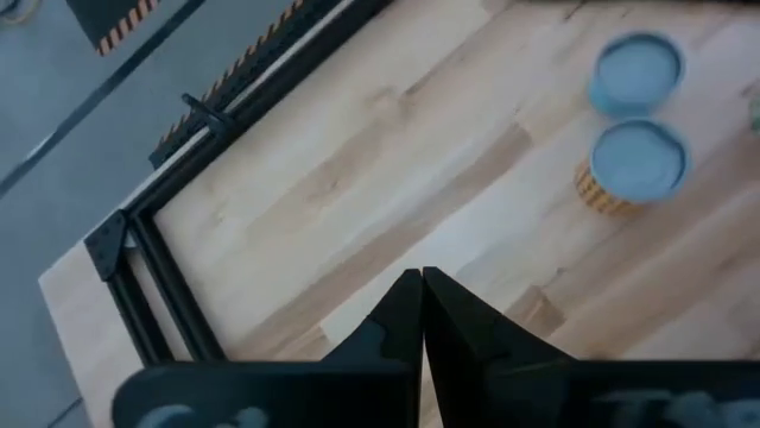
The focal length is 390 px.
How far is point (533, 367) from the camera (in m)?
0.043
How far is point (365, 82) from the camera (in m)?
0.414
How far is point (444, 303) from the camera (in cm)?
8.0
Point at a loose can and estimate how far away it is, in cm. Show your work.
Position in the image: (639, 161)
Edges: (615, 125), (646, 204)
Apparent size = √((646 - 615)² + (204 - 125)²) = 85 px
True size ≈ 6.3 cm
Depth = focal length · true size / apparent size = 390 · 6.3 / 85 = 28.9 cm
